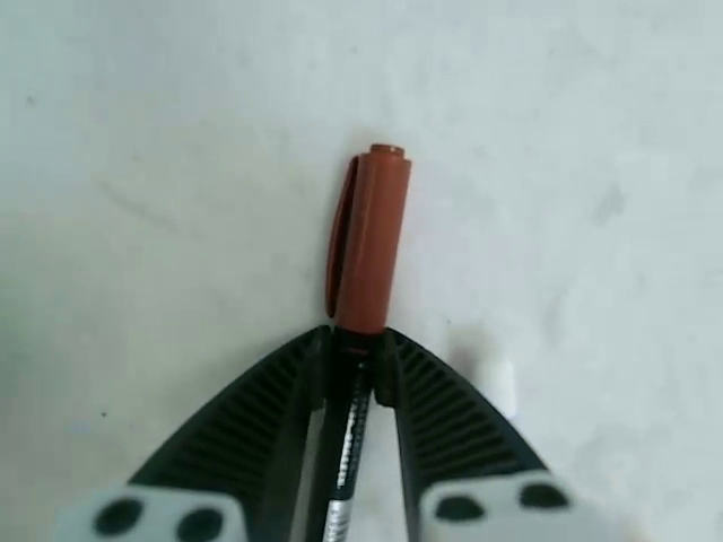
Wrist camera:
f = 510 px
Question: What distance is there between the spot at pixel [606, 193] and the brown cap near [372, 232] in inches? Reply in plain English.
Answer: About 2.4in apart.

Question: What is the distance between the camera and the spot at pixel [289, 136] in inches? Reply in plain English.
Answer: Estimated at 5.1in.

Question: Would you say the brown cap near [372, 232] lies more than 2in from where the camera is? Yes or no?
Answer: Yes

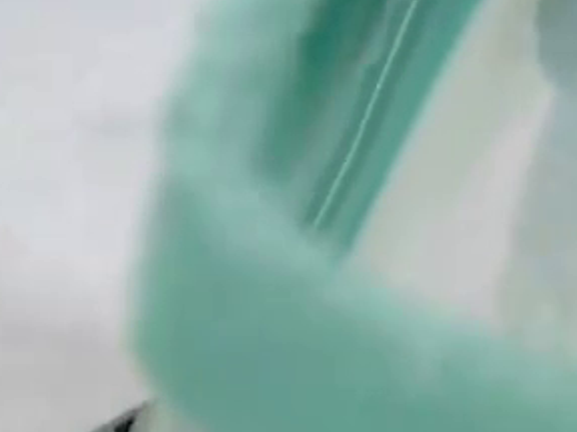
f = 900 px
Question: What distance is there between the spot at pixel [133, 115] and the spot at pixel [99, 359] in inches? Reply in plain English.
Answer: About 4.0in apart.

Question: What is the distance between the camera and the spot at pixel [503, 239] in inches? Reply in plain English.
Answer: Estimated at 11.8in.

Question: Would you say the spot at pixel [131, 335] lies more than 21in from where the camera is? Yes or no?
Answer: No

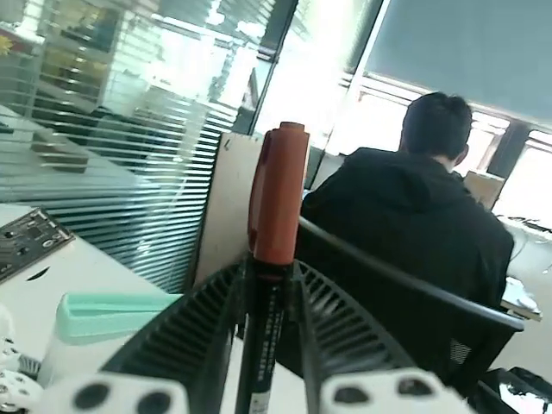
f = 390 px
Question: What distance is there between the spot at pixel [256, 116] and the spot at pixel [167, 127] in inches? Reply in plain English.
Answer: About 14.2in apart.

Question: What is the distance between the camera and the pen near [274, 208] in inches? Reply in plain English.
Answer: Estimated at 4.9in.

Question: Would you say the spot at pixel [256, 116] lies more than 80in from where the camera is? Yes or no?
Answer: No

